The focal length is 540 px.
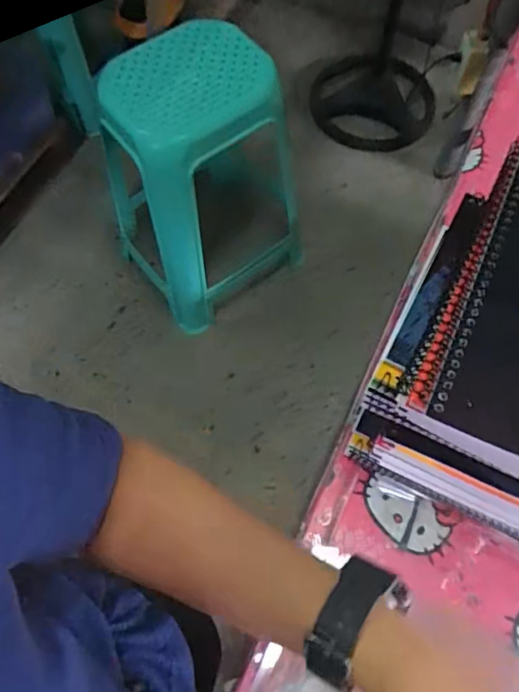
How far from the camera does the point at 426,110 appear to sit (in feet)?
5.510

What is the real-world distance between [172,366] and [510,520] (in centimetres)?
112.0

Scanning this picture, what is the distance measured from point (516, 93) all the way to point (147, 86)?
67.8 centimetres

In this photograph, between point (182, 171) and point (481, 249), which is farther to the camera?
point (182, 171)

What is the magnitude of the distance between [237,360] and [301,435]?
0.267 metres

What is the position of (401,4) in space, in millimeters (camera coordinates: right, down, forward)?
(377, -910, 1445)

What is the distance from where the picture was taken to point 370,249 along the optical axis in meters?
1.469

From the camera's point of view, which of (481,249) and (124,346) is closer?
(481,249)

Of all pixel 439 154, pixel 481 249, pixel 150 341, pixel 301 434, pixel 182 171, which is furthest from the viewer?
pixel 439 154

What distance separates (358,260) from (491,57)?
58.1cm

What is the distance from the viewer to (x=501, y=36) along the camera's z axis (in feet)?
4.147

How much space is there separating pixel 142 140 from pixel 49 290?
65.8cm

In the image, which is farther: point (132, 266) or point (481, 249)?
point (132, 266)

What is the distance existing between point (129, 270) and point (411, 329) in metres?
1.267

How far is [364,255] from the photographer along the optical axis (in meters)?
1.486

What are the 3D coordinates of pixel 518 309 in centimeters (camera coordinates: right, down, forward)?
(13.3, -1.9, 27.6)

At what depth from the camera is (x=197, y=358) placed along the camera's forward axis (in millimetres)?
1408

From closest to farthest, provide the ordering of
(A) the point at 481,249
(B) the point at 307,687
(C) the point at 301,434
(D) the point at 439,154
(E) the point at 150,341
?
1. (A) the point at 481,249
2. (B) the point at 307,687
3. (C) the point at 301,434
4. (E) the point at 150,341
5. (D) the point at 439,154

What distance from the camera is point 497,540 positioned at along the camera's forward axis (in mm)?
446

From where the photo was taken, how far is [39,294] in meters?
1.504

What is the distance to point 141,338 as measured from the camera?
4.748ft

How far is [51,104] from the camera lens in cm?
158.7

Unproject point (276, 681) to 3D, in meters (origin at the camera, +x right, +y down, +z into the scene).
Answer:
(0.012, 0.247, 0.394)
